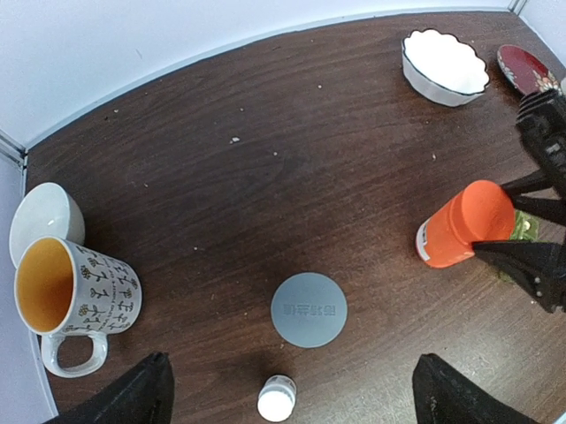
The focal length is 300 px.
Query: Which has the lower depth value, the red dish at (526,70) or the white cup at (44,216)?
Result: white cup
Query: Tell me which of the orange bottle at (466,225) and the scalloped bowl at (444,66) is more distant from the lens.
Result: scalloped bowl
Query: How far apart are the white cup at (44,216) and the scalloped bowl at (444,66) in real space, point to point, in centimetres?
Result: 60.9
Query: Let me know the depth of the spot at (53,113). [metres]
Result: 0.381
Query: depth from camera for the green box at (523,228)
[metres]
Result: 0.273
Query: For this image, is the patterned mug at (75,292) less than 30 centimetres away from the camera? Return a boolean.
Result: true
